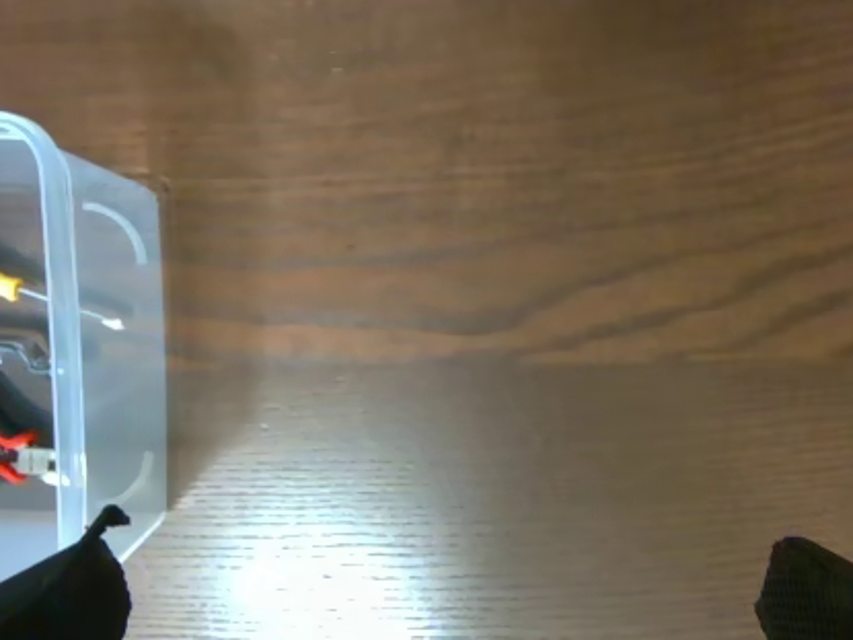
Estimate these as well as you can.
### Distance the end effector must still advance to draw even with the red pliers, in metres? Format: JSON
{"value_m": 0.19}

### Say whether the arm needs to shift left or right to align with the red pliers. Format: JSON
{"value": "left"}

